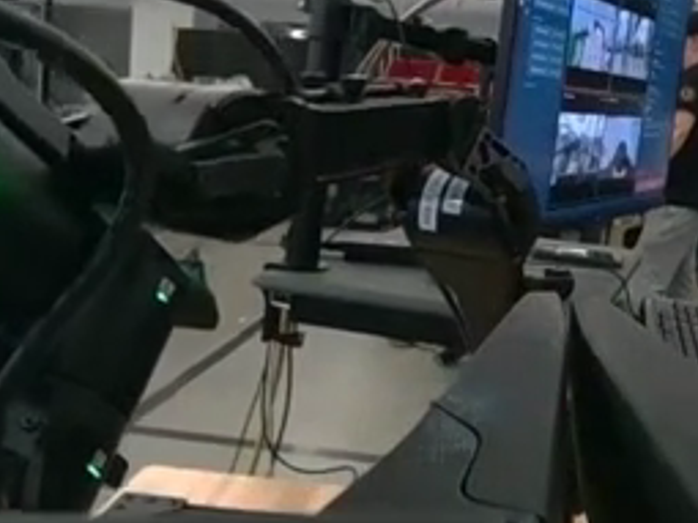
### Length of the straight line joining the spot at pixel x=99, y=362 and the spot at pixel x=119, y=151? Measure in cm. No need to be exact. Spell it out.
seven centimetres

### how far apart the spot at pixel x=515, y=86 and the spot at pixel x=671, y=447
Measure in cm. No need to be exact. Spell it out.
ninety-nine centimetres

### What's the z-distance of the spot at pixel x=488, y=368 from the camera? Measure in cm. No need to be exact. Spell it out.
eight centimetres

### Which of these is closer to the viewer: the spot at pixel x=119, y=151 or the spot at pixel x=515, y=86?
the spot at pixel x=119, y=151

